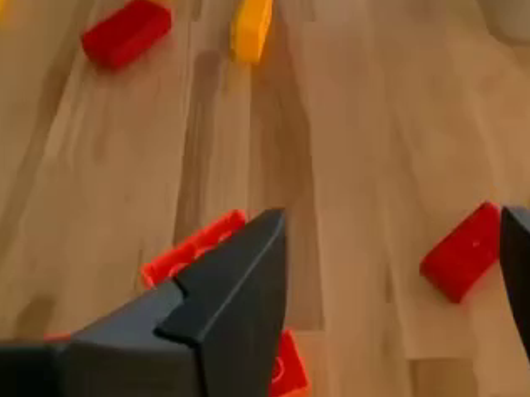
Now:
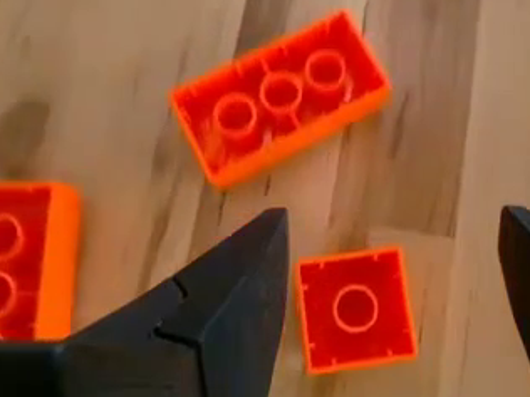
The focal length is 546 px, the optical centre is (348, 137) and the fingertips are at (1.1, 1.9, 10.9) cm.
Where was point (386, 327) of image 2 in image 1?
[290, 376]
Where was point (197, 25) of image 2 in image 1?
[146, 234]
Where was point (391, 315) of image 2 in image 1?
[292, 368]
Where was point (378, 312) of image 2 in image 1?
[284, 368]
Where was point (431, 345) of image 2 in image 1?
[321, 396]
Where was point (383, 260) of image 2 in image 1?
[283, 337]
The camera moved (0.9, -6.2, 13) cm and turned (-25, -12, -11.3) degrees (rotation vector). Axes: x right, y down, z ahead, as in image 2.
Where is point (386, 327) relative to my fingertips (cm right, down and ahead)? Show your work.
In image 1: (290, 376)
Lens distortion: small
Without the rotation = (290, 376) rotated by (25, 12, 11.3) degrees = (387, 121)
Disparity in y = 121 - 327 = -206 px
Pixels from centre = 121 - 137 = -16 px
Depth = (focal length * move down - pixels from centre * move ahead) / disparity = (546 * (-6.2) - (-16) * 13) / (-206) = (-3385.2 - (-208)) / (-206) = -3177.2 / (-206) = 15.4 cm
Right of the camera = (x - centre x) * depth / focal length = (386 - 348) * 15.4 / 546 = 1.1 cm
Down from the camera = (y - centre y) * depth / focal length = (327 - 137) * 15.4 / 546 = 5.4 cm
From the fingertips = (right, down, depth) - fingertips = (1.1, 5.4, 15.4) - (1.1, 1.9, 10.9) = (0.0, 3.5, 4.5) cm
Is that point where the fingertips would close? no
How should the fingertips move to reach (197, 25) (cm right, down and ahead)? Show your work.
In image 1: (146, 234)
Lens distortion: small
Without the rotation = (146, 234) rotated by (25, 12, 11.3) degrees = (274, -37)
Disparity in x = 274 - 197 = 77 px
Pixels from centre = 274 - 348 = -74 px
Depth = (focal length * move right - pixels from centre * move ahead) / disparity = (546 * 0.9 - (-74) * 13) / 77 = (491.4 - (-962)) / 77 = 1453.4 / 77 = 18.9 cm
Right of the camera = (x - centre x) * depth / focal length = (197 - 348) * 18.9 / 546 = -5.2 cm
Down from the camera = (y - centre y) * depth / focal length = (25 - 137) * 18.9 / 546 = -3.9 cm
From the fingertips = (right, down, depth) - fingertips = (-5.2, -3.9, 18.9) - (1.1, 1.9, 10.9) = (-6.3, -5.8, 8.0) cm
Is that point where the fingertips would close? no
